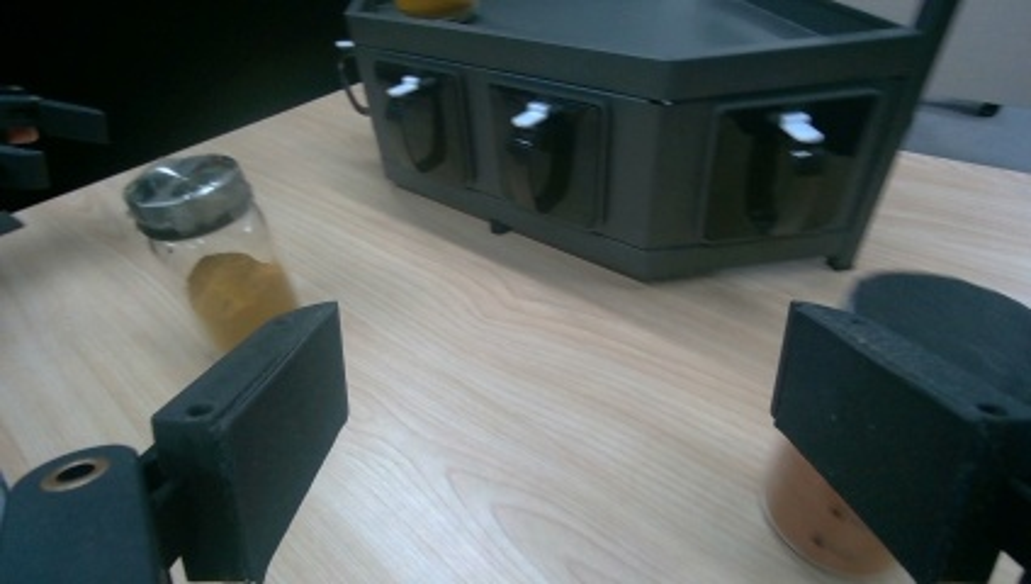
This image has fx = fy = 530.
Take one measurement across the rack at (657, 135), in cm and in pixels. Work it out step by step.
Real size ≈ 36.5 cm
Opposite edges: (378, 139), (903, 139)
Apparent size = 903 - 378 = 525 px
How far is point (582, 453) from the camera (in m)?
0.237
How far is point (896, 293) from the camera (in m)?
0.172
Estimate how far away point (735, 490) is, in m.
0.218
